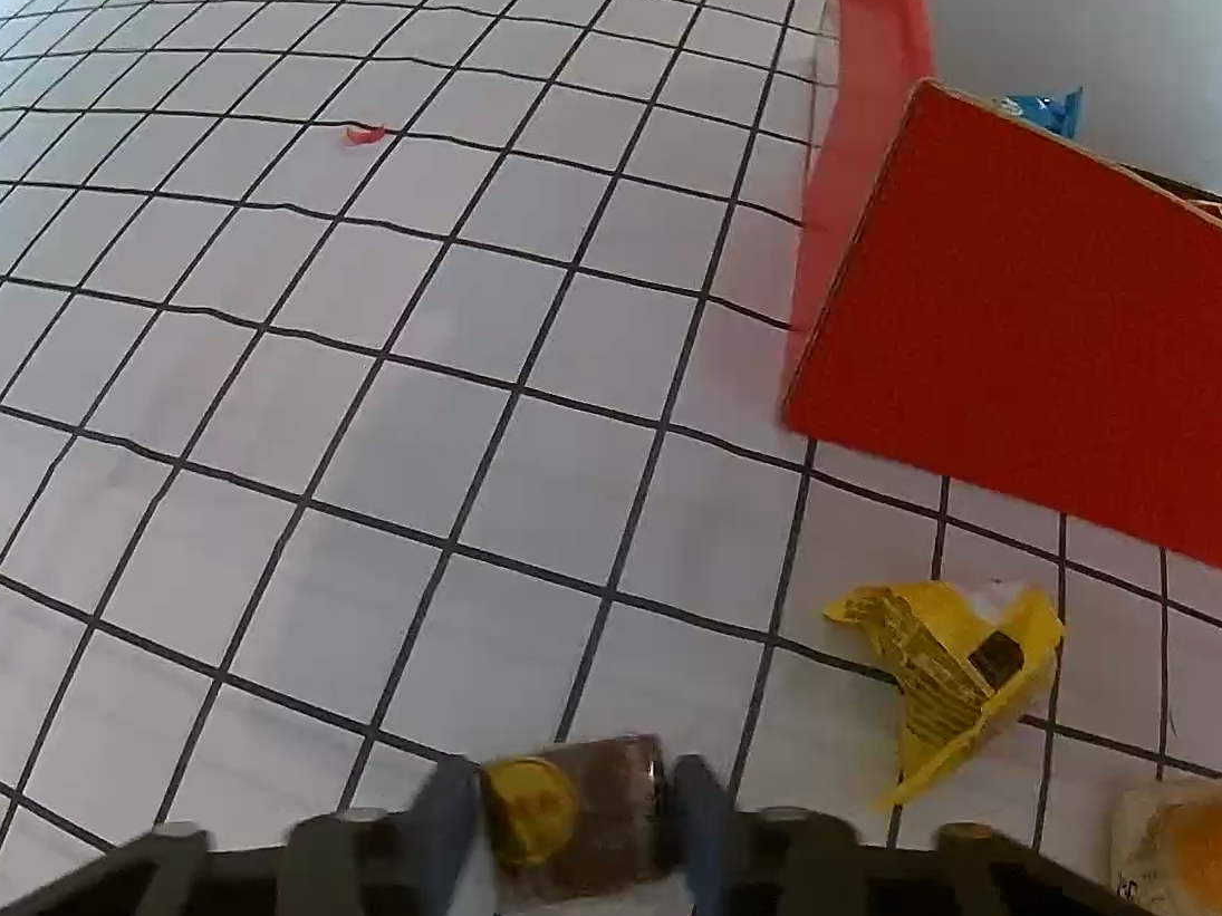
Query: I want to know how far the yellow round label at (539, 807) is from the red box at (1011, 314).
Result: I get 13 cm.
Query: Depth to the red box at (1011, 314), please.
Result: The red box at (1011, 314) sits about 15 cm away.
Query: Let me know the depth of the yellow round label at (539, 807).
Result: Depth: 14 cm.
